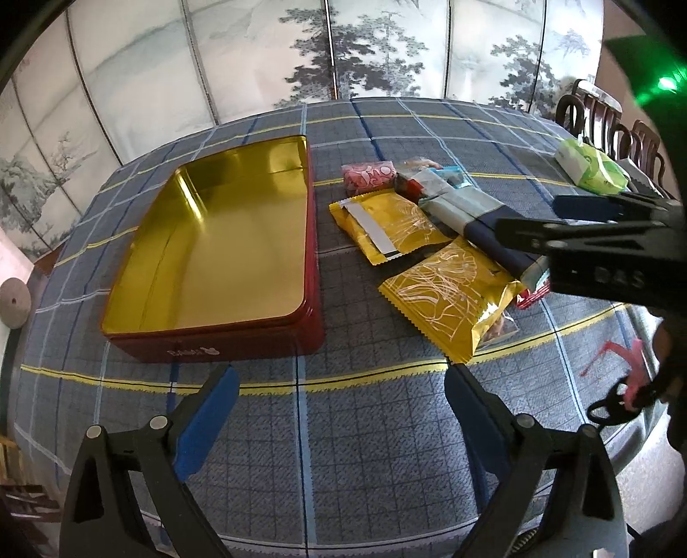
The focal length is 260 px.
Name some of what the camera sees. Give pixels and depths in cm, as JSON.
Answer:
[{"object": "navy-and-grey packet", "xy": [481, 215], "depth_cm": 17.4}, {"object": "pink packet", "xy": [369, 177], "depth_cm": 23.8}, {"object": "yellow pouch", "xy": [387, 225], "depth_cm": 20.5}, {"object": "red tin", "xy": [223, 253], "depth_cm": 23.3}, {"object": "tabletop", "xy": [365, 451], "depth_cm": 13.4}]

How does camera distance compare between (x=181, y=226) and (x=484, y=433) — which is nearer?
(x=484, y=433)

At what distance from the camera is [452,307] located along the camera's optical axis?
0.481ft

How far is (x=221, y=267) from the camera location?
0.22 meters

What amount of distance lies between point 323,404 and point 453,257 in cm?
12.7

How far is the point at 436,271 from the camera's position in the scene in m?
0.16

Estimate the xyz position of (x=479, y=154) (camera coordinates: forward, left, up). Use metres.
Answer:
(0.311, -0.201, 0.201)

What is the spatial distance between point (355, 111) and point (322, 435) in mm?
511

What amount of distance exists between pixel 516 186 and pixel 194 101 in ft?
3.59

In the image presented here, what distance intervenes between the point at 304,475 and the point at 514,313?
18.8 cm

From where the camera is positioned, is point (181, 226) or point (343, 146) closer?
point (181, 226)

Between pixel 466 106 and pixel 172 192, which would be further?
pixel 466 106

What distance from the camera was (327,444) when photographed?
0.457 ft

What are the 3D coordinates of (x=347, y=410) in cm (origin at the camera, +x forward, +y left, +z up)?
(15.1, -0.3, -7.2)

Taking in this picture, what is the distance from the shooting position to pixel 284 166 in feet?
0.96

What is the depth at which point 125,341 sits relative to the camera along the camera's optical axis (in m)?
0.14

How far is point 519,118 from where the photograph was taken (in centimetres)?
43.6

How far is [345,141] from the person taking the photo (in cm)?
33.9
